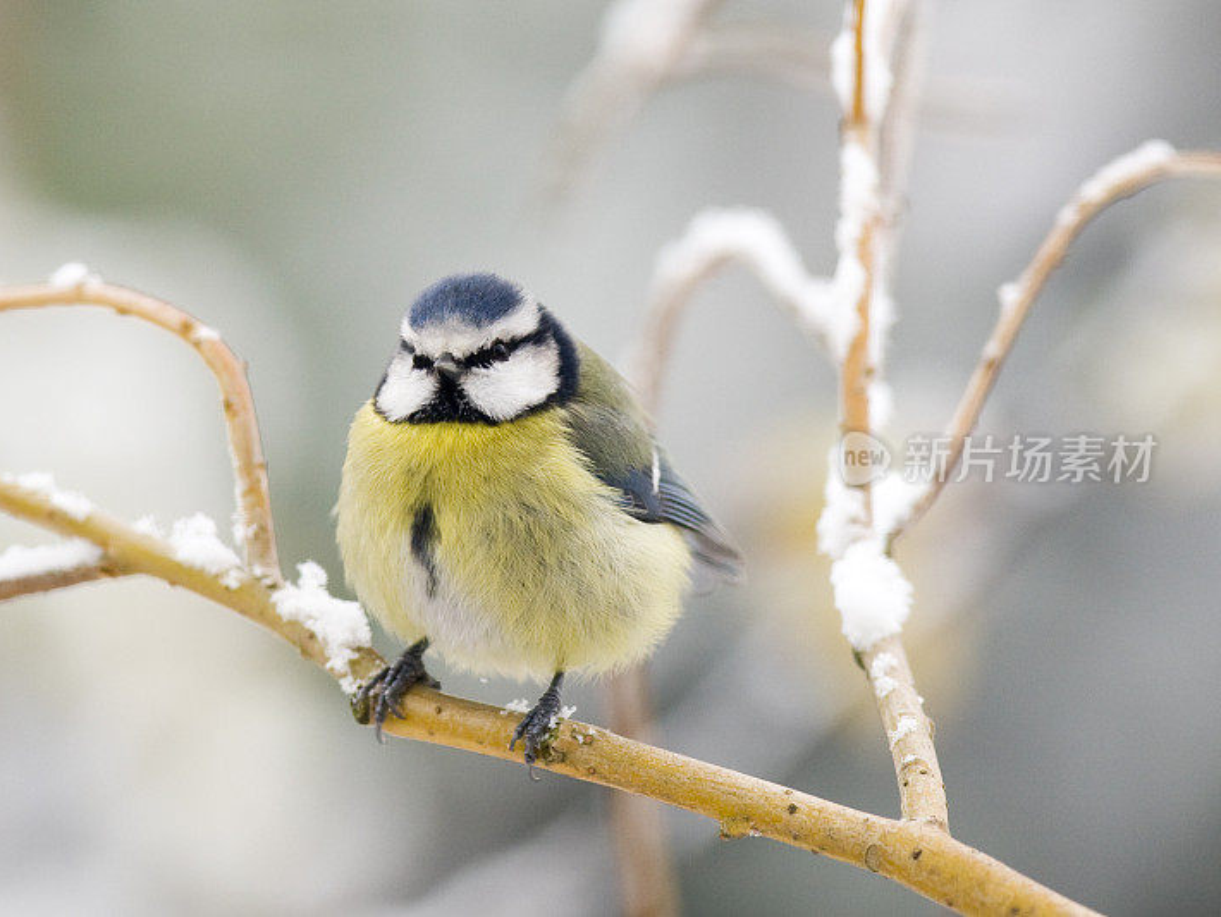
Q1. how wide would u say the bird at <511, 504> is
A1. Probably around 5.4 cm.

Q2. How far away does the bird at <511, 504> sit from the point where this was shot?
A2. I'd say 30.5 cm.

